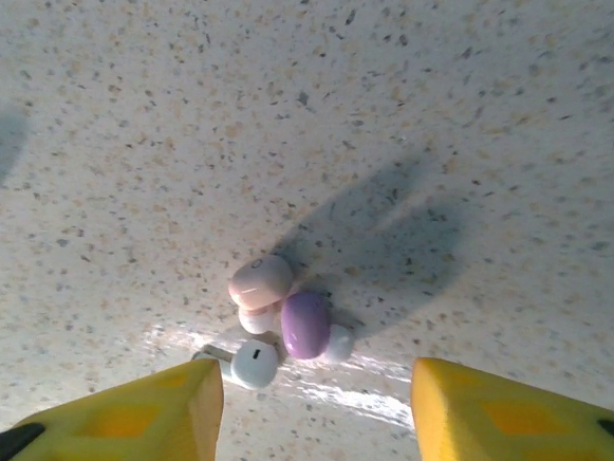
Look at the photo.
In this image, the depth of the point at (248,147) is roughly 139 mm.
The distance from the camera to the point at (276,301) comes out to 141 mm.
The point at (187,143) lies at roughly 144 mm from the camera.
